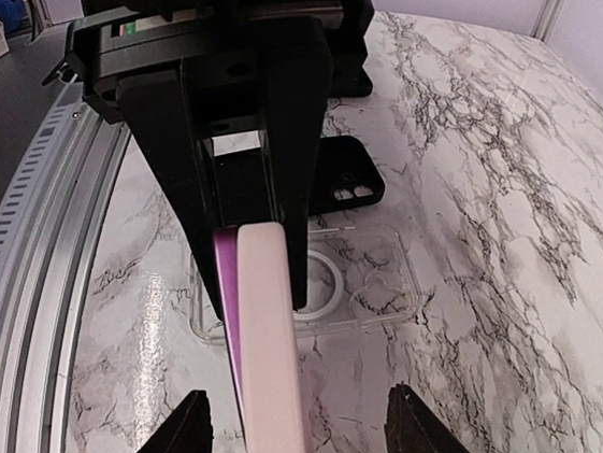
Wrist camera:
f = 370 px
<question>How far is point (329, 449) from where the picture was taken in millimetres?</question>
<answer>189</answer>
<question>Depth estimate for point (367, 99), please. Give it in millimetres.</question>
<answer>388</answer>
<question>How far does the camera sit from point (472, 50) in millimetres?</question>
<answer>505</answer>
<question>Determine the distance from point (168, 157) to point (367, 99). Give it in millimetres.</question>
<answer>332</answer>
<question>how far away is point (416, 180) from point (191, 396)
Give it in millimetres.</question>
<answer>279</answer>
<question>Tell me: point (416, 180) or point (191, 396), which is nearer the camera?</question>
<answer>point (191, 396)</answer>
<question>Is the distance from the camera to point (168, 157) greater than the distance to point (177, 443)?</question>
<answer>yes</answer>
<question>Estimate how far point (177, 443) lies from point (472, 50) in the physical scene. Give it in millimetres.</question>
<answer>625</answer>
